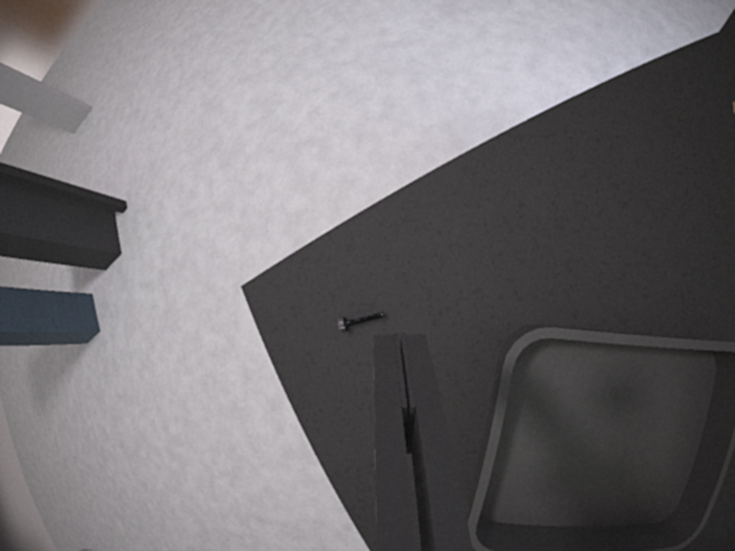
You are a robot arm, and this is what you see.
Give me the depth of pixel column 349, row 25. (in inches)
The camera is 46.8 in from pixel column 349, row 25.
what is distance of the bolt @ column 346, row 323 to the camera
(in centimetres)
The bolt @ column 346, row 323 sits about 33.6 cm away.
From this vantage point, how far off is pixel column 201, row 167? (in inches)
Around 52.2 in.
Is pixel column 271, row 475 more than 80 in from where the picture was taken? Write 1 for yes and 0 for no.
0
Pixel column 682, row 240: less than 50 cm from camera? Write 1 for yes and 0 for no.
1
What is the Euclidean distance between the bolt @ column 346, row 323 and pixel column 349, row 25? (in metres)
Estimated: 1.363 m.
